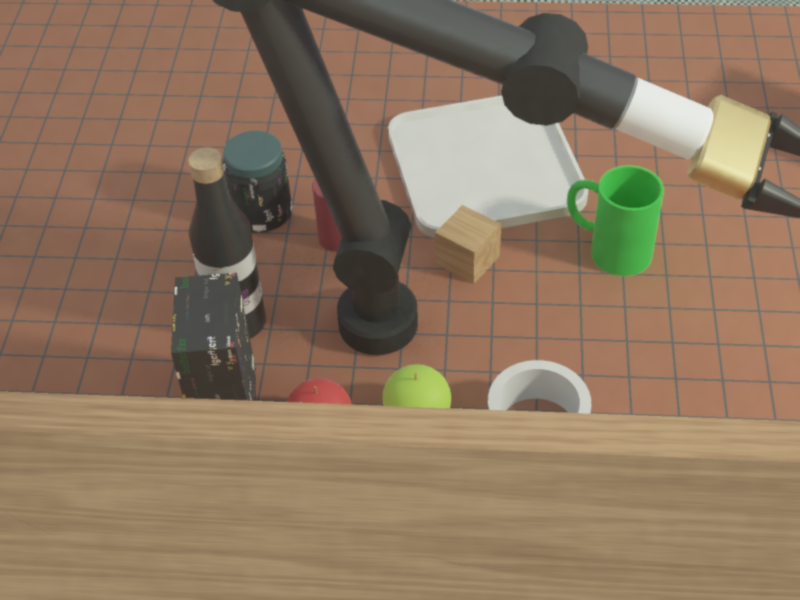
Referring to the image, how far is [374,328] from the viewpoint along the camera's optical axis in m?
1.272

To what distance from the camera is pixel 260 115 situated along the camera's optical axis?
1.544m

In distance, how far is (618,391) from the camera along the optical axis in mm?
1254

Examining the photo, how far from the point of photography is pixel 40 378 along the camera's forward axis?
4.229 ft

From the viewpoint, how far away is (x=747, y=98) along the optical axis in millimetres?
1534

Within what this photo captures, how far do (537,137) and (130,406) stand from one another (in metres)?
1.030

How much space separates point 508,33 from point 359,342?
39.1 cm

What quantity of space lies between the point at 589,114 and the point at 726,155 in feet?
0.381

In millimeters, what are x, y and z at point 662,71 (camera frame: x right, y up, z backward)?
(327, 284, -1573)

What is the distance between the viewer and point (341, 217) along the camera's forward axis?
1170mm

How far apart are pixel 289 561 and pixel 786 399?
0.777 m

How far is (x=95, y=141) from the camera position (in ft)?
4.996

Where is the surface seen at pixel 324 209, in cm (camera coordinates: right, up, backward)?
(-8.0, 9.6, -134.2)

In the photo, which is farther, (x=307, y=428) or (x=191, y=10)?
(x=191, y=10)

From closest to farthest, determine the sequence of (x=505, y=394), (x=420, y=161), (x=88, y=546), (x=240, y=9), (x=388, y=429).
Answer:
(x=388, y=429)
(x=88, y=546)
(x=240, y=9)
(x=505, y=394)
(x=420, y=161)

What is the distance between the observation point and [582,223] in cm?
136.8

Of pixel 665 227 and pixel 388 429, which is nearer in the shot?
pixel 388 429
